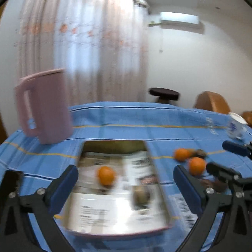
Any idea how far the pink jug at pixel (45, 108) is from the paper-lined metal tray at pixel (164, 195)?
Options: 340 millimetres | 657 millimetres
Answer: 340 millimetres
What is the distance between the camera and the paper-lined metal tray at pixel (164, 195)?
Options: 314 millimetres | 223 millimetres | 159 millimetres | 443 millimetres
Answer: 159 millimetres
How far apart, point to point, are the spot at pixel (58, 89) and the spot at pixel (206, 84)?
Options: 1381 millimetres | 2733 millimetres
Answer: 2733 millimetres
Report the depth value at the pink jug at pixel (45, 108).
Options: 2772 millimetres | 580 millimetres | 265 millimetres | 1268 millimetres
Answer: 265 millimetres
